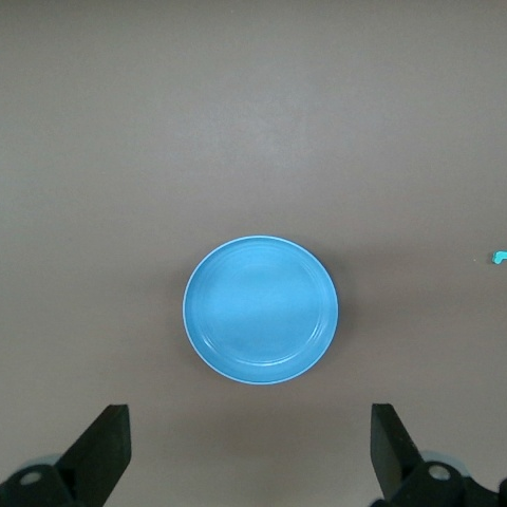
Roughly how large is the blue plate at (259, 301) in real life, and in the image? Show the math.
True span ≈ 19.7 cm
Edge pixels: (183, 310), (337, 310)
Apparent span = 337 - 183 = 154 px
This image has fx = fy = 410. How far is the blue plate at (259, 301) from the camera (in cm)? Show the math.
Depth = focal length × true span / apparent span = 410 × 19.7 / 154 = 52.4 cm
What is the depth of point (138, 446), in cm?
57.9
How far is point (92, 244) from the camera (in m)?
0.531
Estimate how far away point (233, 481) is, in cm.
58.9
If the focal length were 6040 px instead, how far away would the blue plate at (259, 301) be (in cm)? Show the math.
Depth = focal length × true span / apparent span = 6040 × 19.7 / 154 = 772.6 cm
